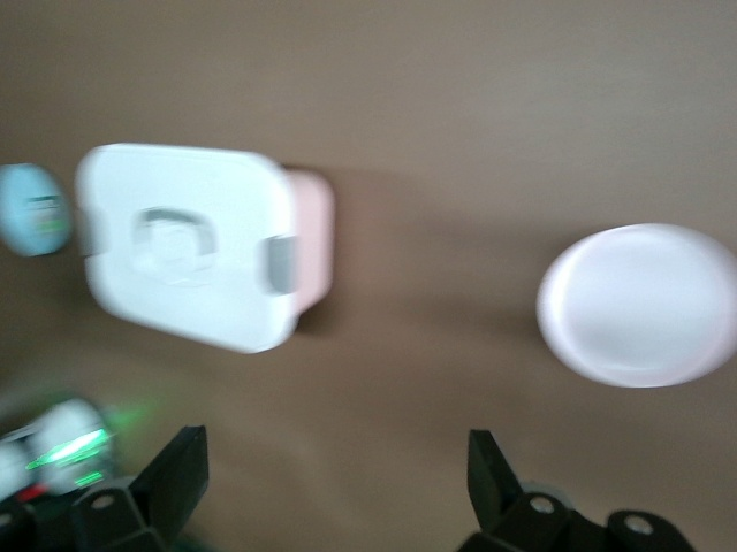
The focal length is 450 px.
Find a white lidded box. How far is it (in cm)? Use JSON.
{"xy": [189, 246], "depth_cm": 55.2}
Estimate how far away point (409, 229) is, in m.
0.591
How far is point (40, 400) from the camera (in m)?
1.121
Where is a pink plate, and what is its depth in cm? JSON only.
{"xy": [640, 305], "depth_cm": 49.1}
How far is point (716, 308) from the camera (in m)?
0.460
